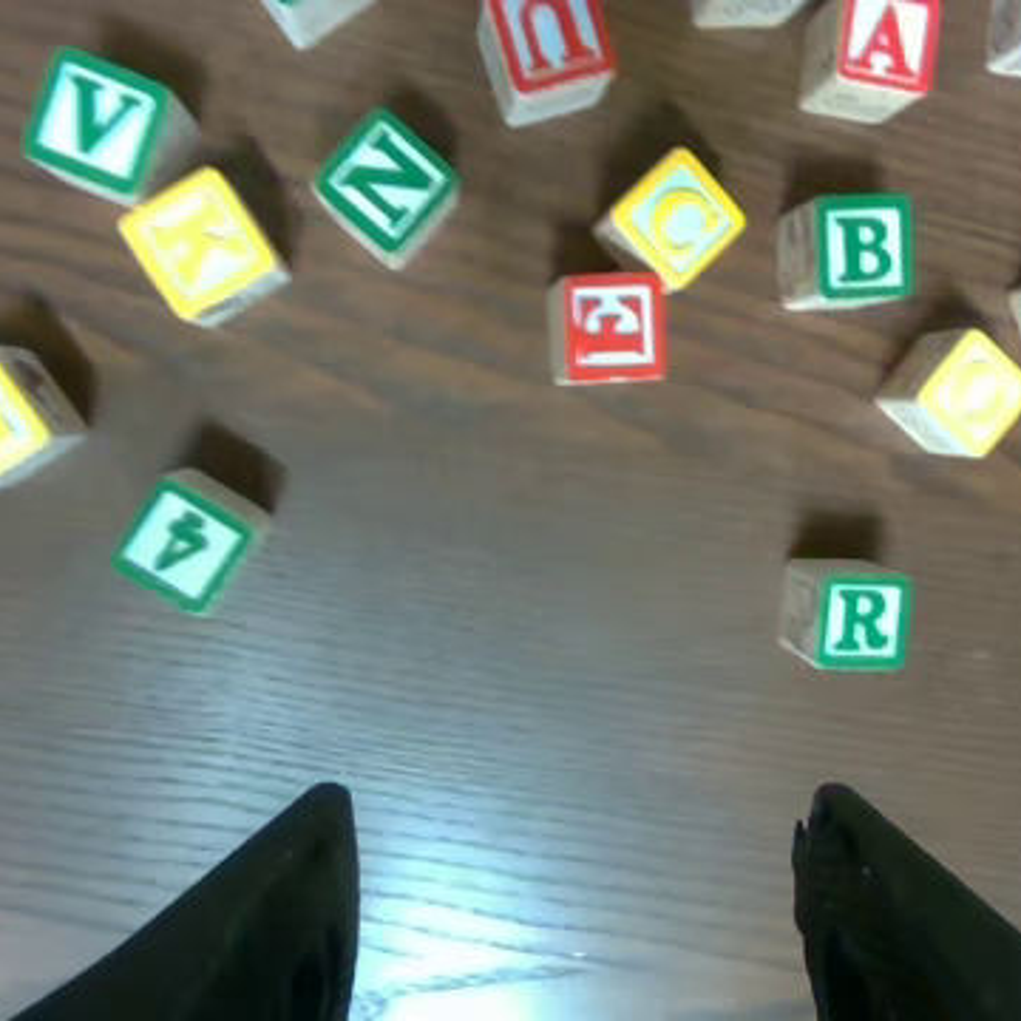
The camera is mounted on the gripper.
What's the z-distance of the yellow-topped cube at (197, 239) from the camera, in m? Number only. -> 0.243
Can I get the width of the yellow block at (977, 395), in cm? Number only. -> 3.0
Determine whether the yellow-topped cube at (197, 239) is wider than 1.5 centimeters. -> yes
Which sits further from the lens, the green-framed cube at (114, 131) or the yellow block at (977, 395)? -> yellow block
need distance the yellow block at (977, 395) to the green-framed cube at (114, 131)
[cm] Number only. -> 25.6
